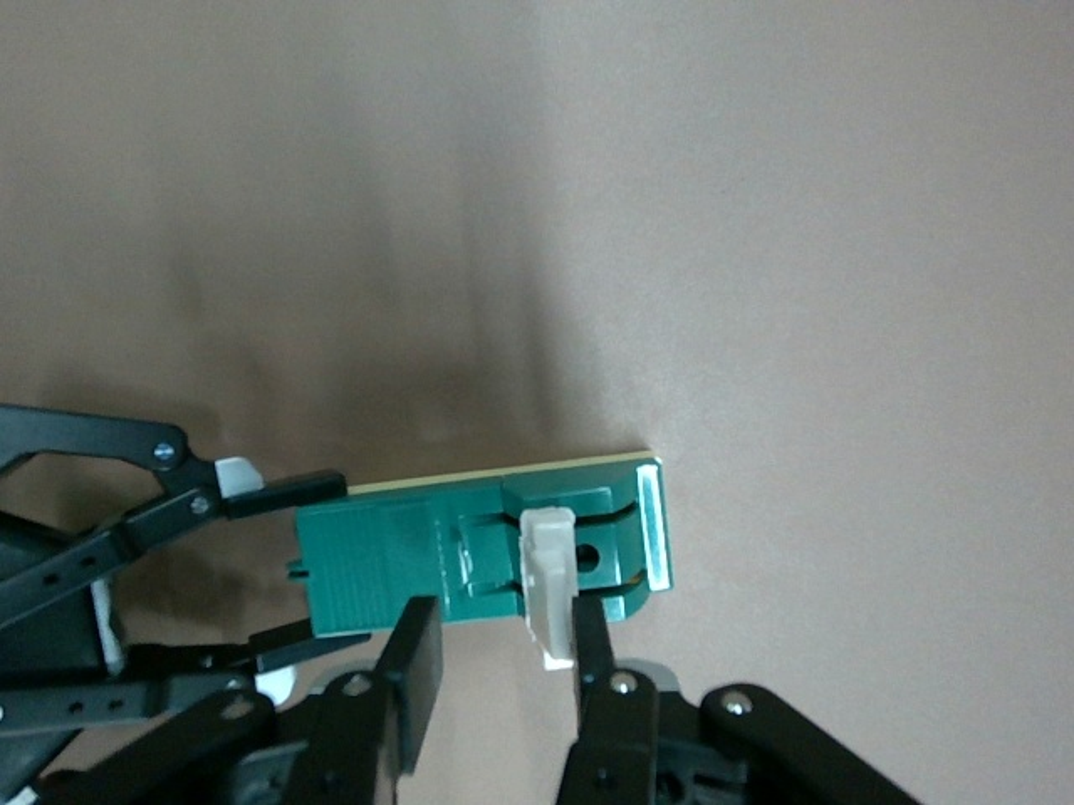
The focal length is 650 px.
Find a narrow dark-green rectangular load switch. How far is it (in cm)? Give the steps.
Location: (390, 544)
Endpoints: (291, 576), (667, 531)
Size in the image = sqrt((667 - 291)^2 + (576 - 531)^2) = 379 px
Actual size: about 12.3 cm
Depth = focal length * actual size / size in the image = 650 * 12.3 / 379 = 21.1 cm
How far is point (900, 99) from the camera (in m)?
0.23
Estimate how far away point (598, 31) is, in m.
0.22
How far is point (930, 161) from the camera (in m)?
0.23
